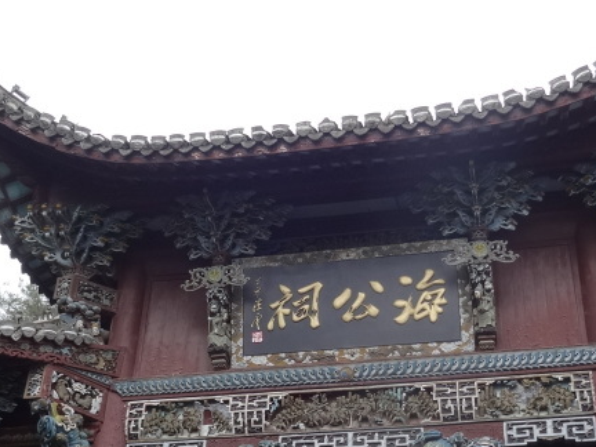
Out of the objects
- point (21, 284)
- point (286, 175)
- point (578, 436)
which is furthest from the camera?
point (21, 284)

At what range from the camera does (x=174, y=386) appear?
739 centimetres

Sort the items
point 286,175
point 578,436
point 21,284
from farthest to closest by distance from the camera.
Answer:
point 21,284 > point 286,175 > point 578,436

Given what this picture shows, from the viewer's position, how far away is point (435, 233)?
7.68 m

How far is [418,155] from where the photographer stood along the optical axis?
7.32m

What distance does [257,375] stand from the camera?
7.28 metres

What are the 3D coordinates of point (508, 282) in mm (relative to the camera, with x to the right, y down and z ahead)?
(1624, 454, 7521)

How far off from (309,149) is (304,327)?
136 cm

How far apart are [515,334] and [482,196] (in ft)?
3.54

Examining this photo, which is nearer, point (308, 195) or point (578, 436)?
point (578, 436)

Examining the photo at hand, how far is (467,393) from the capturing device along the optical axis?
683 cm

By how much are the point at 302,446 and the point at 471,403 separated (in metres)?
1.23

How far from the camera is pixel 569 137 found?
7.31 metres

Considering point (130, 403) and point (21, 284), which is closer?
point (130, 403)

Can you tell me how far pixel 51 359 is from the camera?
23.6ft

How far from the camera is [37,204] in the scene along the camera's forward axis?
27.1 feet

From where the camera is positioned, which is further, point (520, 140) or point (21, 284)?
point (21, 284)

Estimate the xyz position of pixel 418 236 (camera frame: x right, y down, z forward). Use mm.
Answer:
(954, 107, 7739)

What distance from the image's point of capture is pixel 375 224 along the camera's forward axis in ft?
26.1

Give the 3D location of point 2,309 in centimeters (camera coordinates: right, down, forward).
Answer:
(-967, 284, 3221)

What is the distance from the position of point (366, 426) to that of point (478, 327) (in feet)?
3.60

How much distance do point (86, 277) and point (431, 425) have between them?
124 inches

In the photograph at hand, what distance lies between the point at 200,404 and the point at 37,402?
1.17 meters
